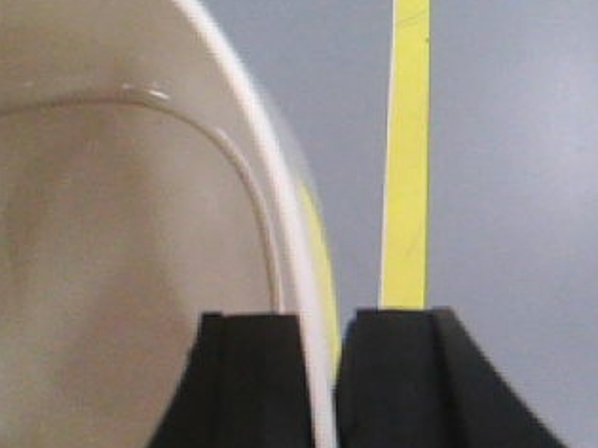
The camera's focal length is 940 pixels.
Query: Could you estimate how far the white bin seen at (6, 232) is from the camera? Measure in cm.
Result: 24.2
Query: Work out how far the spot at (299, 295) is from the camera's viewpoint. Measure in cm.
Result: 11.2
Query: Is the camera more than 60 cm away from the spot at (545, 150)?
Result: yep
Query: What distance separates the spot at (299, 295) from the white bin seen at (6, 232)? Measure in cm.
Result: 15.0
Query: Which sits closer to the camera, the spot at (591, 150) or the spot at (507, 10), in this frame?
Result: spot at (591, 150)
Query: Give me the range from the camera to the spot at (380, 431). Measure in cm.
Result: 9.9
Query: Depth of the spot at (564, 204) from the viewer? Measure in cm.
Result: 115.5
